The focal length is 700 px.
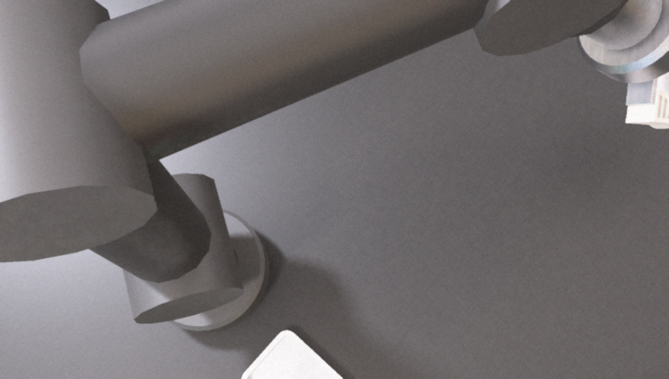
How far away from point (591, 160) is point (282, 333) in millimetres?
359

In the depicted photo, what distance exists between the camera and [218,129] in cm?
35.2

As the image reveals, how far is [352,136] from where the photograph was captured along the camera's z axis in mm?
750

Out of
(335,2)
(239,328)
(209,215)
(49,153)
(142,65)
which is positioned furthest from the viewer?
(239,328)

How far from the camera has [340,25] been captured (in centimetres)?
34.6

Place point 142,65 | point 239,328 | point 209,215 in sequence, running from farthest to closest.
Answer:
point 239,328 > point 209,215 > point 142,65

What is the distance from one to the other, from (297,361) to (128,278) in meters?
0.199

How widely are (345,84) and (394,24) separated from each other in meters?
0.409

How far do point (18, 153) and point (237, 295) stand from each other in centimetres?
34.5

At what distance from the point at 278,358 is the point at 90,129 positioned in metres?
0.435

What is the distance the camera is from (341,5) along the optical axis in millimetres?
345

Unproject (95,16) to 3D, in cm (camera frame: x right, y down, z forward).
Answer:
(-11.4, -8.2, 33.5)

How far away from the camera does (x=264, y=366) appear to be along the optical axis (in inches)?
27.11

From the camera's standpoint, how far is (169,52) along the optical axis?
32.1cm

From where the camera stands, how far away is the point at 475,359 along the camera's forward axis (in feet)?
2.228

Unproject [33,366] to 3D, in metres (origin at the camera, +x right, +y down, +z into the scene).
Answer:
(-0.302, 0.178, 0.708)

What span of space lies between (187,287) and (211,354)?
0.568ft

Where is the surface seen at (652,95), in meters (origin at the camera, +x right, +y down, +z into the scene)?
(0.228, -0.068, 0.506)

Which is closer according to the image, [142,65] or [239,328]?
[142,65]

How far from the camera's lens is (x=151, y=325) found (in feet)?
2.332

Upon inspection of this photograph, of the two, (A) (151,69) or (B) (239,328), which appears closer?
(A) (151,69)

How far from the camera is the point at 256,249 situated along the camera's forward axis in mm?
688
